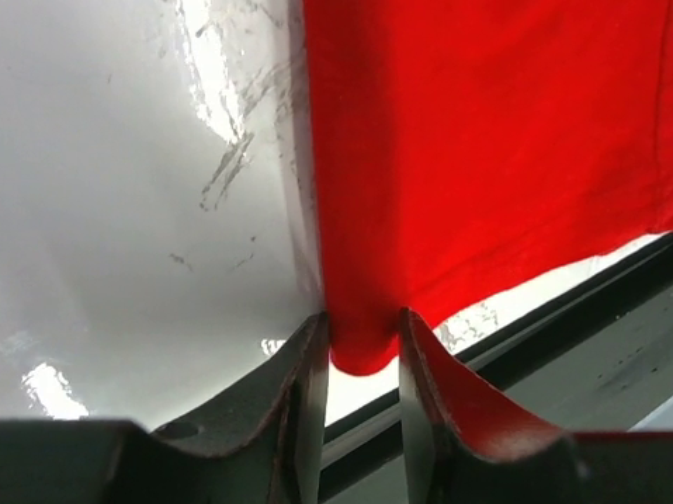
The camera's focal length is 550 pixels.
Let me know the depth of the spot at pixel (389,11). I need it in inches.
4.4 inches.
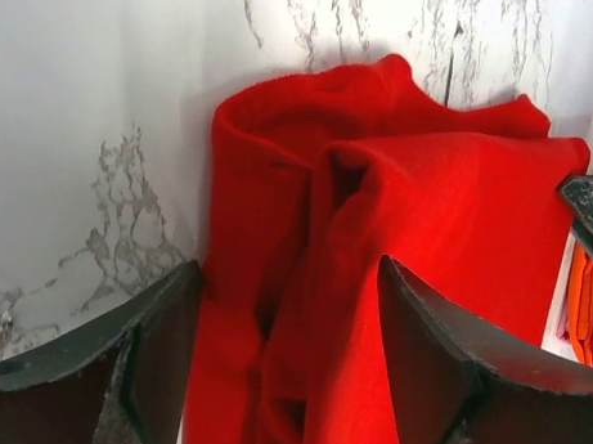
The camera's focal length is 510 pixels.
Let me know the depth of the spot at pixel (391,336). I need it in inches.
5.0 inches.
